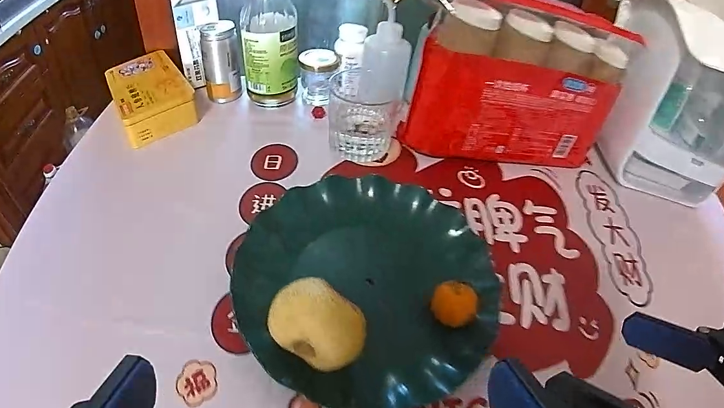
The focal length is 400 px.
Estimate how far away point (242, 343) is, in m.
0.326
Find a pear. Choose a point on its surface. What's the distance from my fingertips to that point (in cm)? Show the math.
Where the fingertips would meet: pixel (316, 351), depth: about 13.1 cm
Pear: pixel (313, 321), depth: about 26.7 cm
Ahead = object depth - fingertip depth = 26.7 - 13.1 = 13.6 cm
Right of the fingertips: about -0.2 cm
Down from the fingertips: about 1.6 cm
Distance = sqrt(ahead^2 + right^2 + down^2) = sqrt(13.6^2 + (-0.2)^2 + 1.6^2) = 13.7 cm
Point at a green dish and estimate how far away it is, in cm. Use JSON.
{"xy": [378, 239], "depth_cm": 38.3}
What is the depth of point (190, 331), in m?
0.330
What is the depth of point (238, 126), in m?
0.499
